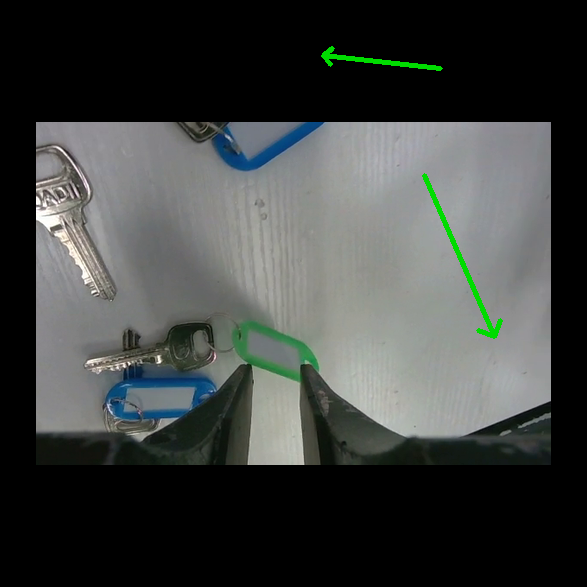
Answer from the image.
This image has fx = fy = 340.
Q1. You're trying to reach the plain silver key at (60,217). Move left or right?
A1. Left for the plain silver key at (60,217).

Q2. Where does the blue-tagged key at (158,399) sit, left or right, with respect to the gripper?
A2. Confirmed: left.

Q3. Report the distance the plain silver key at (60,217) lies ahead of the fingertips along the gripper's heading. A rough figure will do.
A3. 2 centimeters ahead.

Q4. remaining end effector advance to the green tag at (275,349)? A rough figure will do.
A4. About 1 centimeter, forward only.

